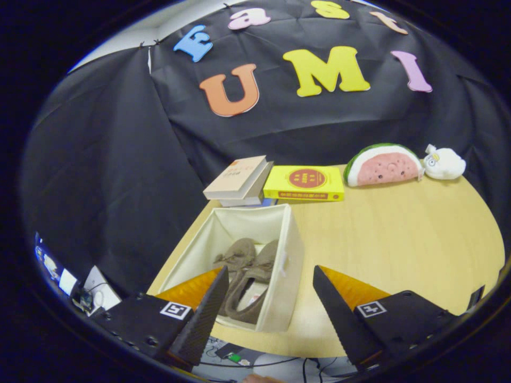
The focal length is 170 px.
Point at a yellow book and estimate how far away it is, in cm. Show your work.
Location: (305, 183)
Endpoints: (266, 182), (343, 184)
Size in pixels = sqrt((343 - 266)^2 + (184 - 182)^2) = 77 px
Actual size: about 26.7 cm
Depth = focal length * actual size / size in pixels = 170 * 26.7 / 77 = 58.9 cm
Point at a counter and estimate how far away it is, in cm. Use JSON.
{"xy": [398, 239], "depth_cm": 34.3}
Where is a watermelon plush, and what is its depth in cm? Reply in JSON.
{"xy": [382, 165], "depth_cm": 48.8}
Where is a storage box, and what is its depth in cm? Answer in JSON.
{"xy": [284, 266], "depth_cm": 24.0}
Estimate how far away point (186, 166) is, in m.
0.955
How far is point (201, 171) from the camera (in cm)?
103.5
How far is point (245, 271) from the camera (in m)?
0.339
